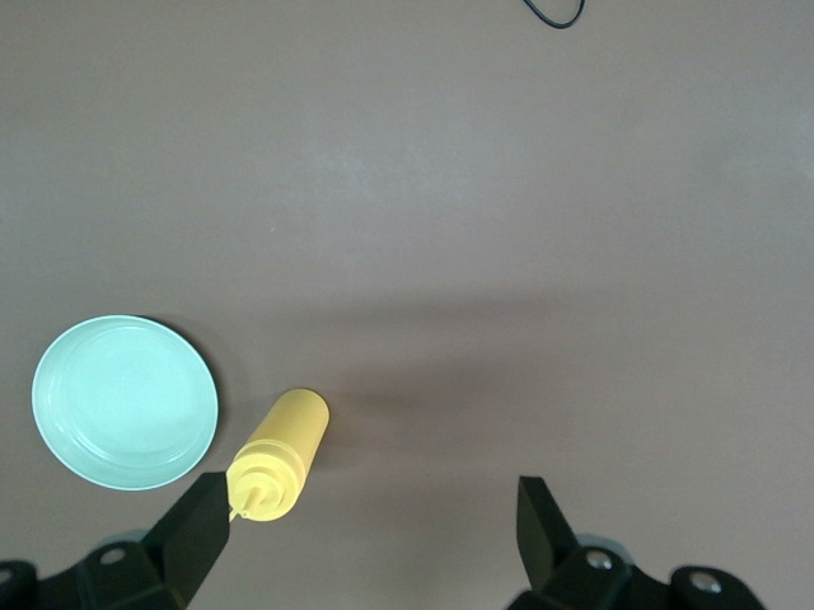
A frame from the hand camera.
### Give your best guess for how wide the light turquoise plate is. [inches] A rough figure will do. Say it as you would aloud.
eight inches

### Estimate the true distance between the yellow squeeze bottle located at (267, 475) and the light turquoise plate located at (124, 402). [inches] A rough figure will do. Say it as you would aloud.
ten inches

